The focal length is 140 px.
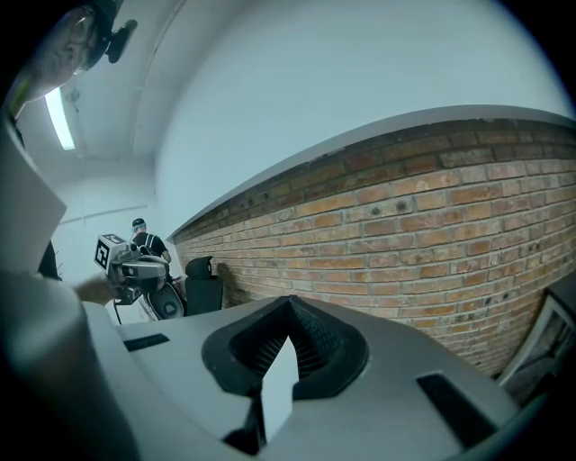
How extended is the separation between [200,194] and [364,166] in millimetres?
898

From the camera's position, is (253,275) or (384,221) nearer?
(384,221)

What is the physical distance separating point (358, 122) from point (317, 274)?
0.564 metres

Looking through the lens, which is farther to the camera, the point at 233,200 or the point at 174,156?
the point at 174,156

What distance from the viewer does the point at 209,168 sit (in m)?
0.660

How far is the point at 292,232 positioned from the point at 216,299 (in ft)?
2.377

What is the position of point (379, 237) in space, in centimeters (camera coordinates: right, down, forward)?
(31.4, 2.4, 42.0)

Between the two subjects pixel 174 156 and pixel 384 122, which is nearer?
pixel 384 122

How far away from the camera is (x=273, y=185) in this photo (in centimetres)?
62.3

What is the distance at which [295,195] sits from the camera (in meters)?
0.570

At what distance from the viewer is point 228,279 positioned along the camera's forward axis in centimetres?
106.4

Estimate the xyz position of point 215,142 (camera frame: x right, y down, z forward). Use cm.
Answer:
(-38.1, -45.9, 59.2)

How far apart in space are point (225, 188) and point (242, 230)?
0.290m

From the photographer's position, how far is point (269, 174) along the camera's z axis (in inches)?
20.32

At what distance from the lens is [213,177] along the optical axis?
2.126 feet

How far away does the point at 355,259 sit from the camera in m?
0.479

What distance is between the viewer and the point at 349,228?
47.3cm

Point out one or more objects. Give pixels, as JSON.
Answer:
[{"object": "person", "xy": [142, 237]}]
